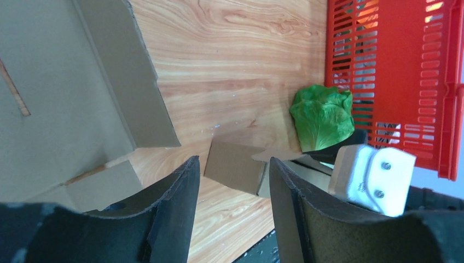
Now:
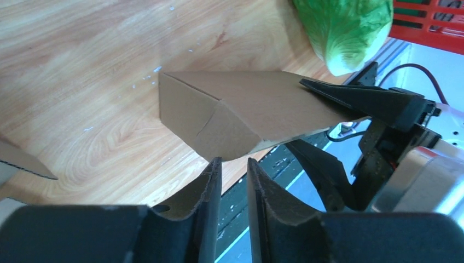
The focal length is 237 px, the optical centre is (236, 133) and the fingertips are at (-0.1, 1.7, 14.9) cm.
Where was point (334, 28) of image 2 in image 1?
[321, 132]
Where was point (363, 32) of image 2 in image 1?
[339, 135]
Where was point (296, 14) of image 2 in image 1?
[294, 124]
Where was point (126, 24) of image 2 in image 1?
[211, 94]
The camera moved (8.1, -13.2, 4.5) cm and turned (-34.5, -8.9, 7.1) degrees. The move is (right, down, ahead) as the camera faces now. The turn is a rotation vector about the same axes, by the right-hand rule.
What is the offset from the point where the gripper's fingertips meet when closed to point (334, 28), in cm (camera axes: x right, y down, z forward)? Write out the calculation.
In image 1: (321, 132)
Lens distortion: small
With the camera's turn undone = (321, 132) rotated by (34.5, 8.9, -7.1) degrees = (382, -58)
Shift in y = -58 − 28 = -86 px
Pixels from centre = -58 − 133 = -191 px
Depth = (focal length × move down − pixels from centre × move ahead) / shift = (237 × (-13.2) − (-191) × 4.5) / (-86) = (-3128.4 − (-859.5)) / (-86) = -2268.9 / (-86) = 26.4 cm
Right of the camera = (x − centre x) × depth / focal length = (334 − 236) × 26.4 / 237 = 10.9 cm
Down from the camera = (y − centre y) × depth / focal length = (28 − 133) × 26.4 / 237 = -11.7 cm
Offset = (right, down, depth) − fingertips = (10.9, -11.7, 26.4) − (-0.1, 1.7, 14.9) = (11.0, -13.4, 11.5) cm
Between the fingers? no
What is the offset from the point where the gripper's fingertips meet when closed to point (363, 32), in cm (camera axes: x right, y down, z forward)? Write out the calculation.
In image 1: (339, 135)
Lens distortion: small
With the camera's turn undone = (339, 135) rotated by (34.5, 8.9, -7.1) degrees = (408, -58)
Shift in y = -58 − 32 = -90 px
Pixels from centre = -58 − 133 = -191 px
Depth = (focal length × move down − pixels from centre × move ahead) / shift = (237 × (-13.2) − (-191) × 4.5) / (-90) = (-3128.4 − (-859.5)) / (-90) = -2268.9 / (-90) = 25.2 cm
Right of the camera ≈ 13.7 cm
Down from the camera ≈ -10.9 cm
Offset = (right, down, depth) − fingertips = (13.7, -10.9, 25.2) − (-0.1, 1.7, 14.9) = (13.8, -12.6, 10.3) cm
Between the fingers? no
